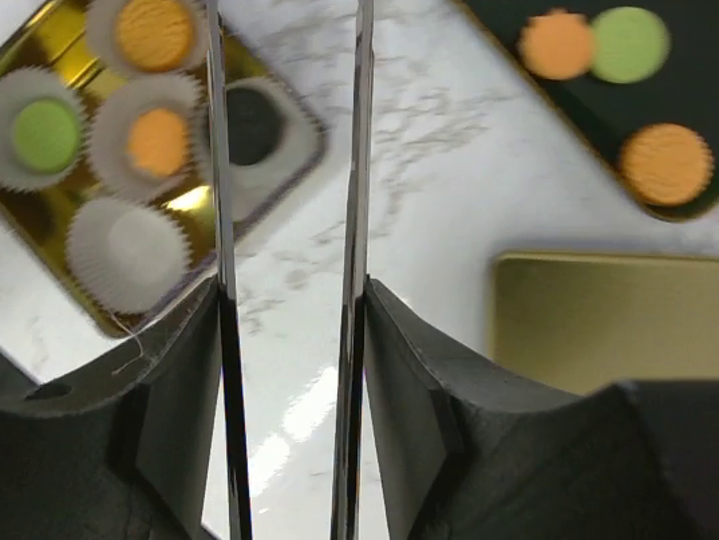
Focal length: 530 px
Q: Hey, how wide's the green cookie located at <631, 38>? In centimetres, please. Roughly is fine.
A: around 4 cm
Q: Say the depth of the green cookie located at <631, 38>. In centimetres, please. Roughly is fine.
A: around 31 cm
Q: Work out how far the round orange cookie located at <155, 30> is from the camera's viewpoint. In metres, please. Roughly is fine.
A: around 0.32 m
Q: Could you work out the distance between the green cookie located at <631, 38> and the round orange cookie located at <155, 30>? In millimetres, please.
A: around 286 mm
